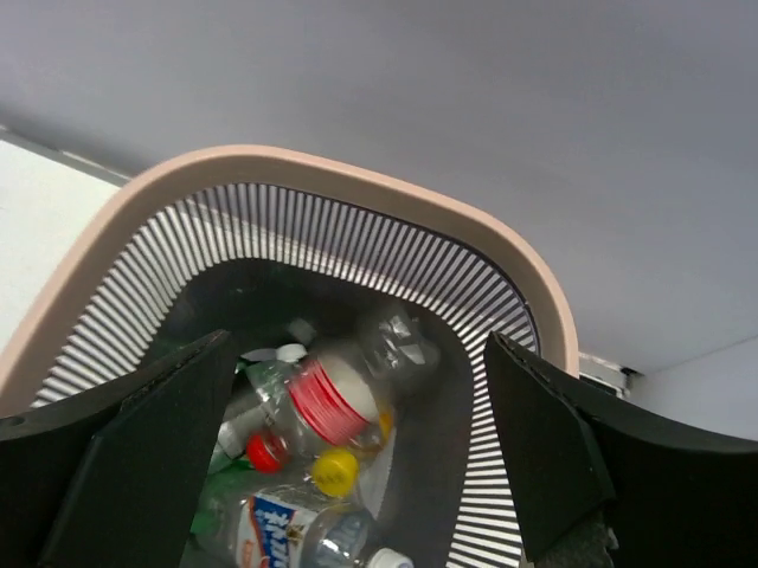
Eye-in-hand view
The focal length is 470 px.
Judging by the image, how wide do you think the red label is?
Answer:
Looks like 3.3 centimeters.
will need to grip the yellow cap near x=335, y=468, how wide is it
Answer:
Probably around 3.5 centimeters.
What length does the red label have?
Answer:
Estimated 6.4 centimeters.
